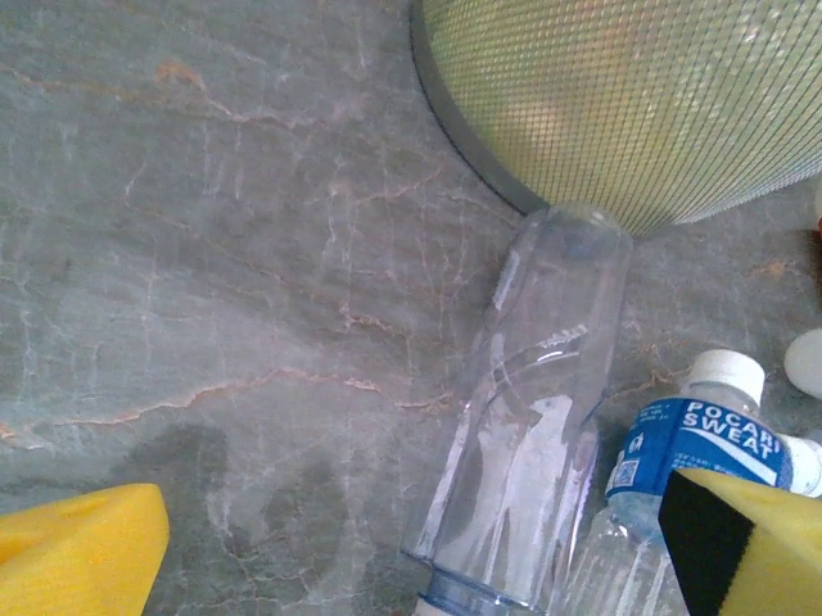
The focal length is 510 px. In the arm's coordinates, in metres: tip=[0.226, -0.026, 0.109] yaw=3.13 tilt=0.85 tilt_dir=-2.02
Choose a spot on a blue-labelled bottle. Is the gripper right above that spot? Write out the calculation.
Blue-labelled bottle: at (681, 449)
Spot straight below the gripper: (293, 481)
Gap right in the image ≈ 0.143 m
Gap up in the image ≈ 0.010 m
Image right, in the arm's axes = (cos(yaw), sin(yaw)) = (cos(3.13), sin(3.13)) = (-1.000, 0.012)
Image up, in the arm's axes = (-sin(yaw), cos(yaw)) = (-0.012, -1.000)
Move = gap right × image right + gap up × image up = 0.143 × (-1.000, 0.012) + 0.010 × (-0.012, -1.000) = (-0.143, -0.008) m
New position = tip + move = (0.226, -0.026) + (-0.143, -0.008) = (0.083, -0.034) m
Distance to move = √((-0.143)² + (-0.008)²) = 0.143 m
Lined up (within 0.02 m)? 0.143 ≥ 0.02, so no
